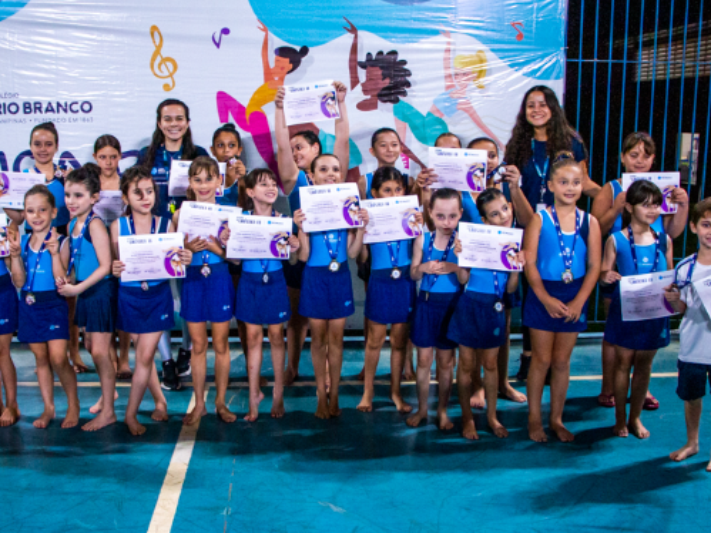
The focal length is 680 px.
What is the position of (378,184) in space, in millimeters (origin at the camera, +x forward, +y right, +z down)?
(4430, 146, -533)

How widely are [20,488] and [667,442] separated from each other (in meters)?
3.78

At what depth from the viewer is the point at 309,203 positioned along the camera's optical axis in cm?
413

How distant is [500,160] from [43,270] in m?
3.93

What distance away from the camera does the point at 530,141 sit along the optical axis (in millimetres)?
4816

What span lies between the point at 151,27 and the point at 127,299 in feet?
9.34

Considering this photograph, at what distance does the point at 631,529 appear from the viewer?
327 centimetres

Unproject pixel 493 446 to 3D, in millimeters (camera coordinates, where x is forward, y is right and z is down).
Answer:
(4180, 842, 1101)

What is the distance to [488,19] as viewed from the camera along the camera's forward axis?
19.9ft

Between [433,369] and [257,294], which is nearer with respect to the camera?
[257,294]

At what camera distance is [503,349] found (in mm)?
4871

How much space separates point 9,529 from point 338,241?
2.41 m

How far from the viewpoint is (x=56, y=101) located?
19.3ft

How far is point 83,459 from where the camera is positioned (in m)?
3.92

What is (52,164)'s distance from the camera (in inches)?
197

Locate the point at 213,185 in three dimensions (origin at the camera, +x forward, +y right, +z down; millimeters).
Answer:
(4255, -900, -508)

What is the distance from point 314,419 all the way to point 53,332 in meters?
1.77

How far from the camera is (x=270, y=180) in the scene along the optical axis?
427 cm

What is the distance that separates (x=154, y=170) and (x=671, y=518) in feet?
13.0

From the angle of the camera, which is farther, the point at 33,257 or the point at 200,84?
the point at 200,84

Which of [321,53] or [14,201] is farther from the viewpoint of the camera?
[321,53]
